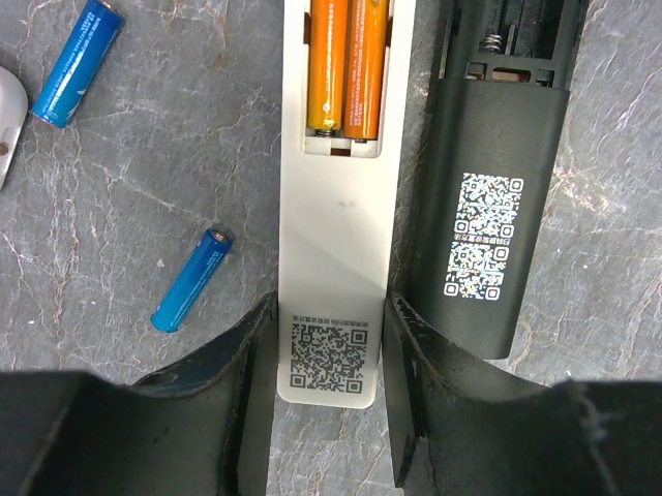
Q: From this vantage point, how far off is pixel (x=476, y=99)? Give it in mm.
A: Around 118 mm.
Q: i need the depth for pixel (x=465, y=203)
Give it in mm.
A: Depth: 126 mm.
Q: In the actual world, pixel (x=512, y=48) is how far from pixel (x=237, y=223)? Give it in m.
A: ~0.106 m
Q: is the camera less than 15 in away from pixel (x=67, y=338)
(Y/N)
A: Y
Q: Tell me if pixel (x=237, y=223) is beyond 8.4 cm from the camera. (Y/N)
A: Y
